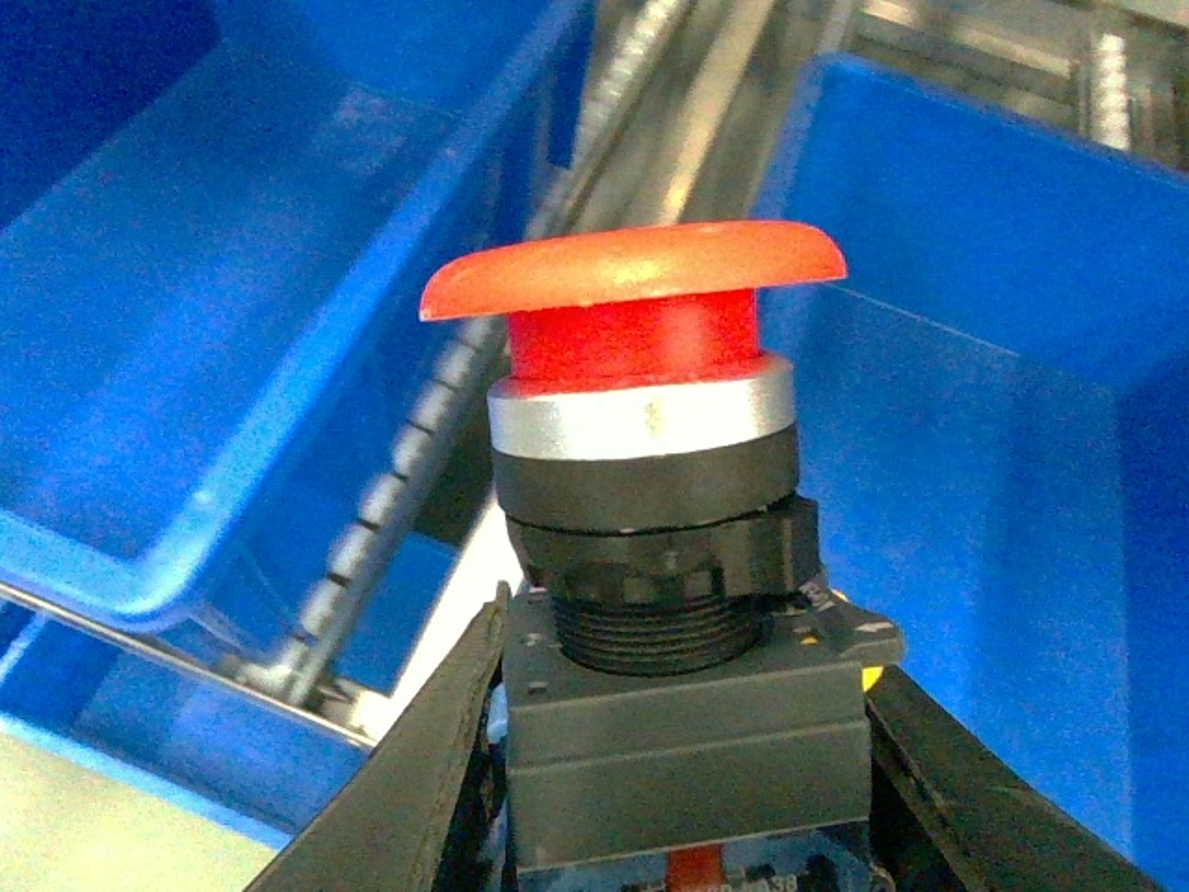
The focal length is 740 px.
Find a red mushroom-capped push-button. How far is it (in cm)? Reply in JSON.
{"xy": [625, 307], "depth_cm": 6.6}
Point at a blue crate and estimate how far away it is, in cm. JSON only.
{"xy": [993, 370], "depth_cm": 55.9}
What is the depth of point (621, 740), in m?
0.07
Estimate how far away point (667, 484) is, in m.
0.07
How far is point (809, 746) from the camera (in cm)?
6.8
